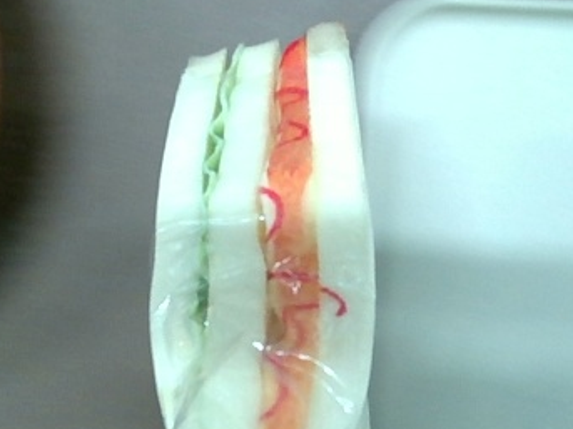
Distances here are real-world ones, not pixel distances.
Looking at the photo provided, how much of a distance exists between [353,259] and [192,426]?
0.156 ft

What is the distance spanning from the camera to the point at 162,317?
138mm

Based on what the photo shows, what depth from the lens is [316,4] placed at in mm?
287

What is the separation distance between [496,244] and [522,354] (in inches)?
2.14

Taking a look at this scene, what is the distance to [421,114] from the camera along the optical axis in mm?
287

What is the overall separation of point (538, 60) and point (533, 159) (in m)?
0.04

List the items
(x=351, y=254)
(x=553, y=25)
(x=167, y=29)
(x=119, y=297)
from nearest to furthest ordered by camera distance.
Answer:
(x=351, y=254)
(x=553, y=25)
(x=167, y=29)
(x=119, y=297)

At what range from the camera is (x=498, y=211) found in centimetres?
28.9

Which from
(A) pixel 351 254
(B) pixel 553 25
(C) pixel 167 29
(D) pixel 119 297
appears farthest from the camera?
(D) pixel 119 297

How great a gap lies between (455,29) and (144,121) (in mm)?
144

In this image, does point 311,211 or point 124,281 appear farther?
point 124,281

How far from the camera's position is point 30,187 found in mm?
311

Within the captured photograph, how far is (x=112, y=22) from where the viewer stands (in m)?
0.30

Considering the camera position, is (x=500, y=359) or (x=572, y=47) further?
(x=500, y=359)

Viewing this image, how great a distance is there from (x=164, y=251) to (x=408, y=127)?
170 mm

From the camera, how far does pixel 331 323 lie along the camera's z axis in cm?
13.2

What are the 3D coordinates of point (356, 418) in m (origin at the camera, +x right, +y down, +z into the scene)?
(0.014, 0.040, 0.125)

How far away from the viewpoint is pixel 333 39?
17.8cm

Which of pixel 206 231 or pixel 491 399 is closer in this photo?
pixel 206 231

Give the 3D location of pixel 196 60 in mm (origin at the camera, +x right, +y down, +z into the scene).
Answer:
(-25, -43, 186)

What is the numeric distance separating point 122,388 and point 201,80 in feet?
0.65

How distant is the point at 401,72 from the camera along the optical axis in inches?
11.22

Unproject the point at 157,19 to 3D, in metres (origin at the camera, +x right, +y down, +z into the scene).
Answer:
(-0.057, -0.086, 0.295)
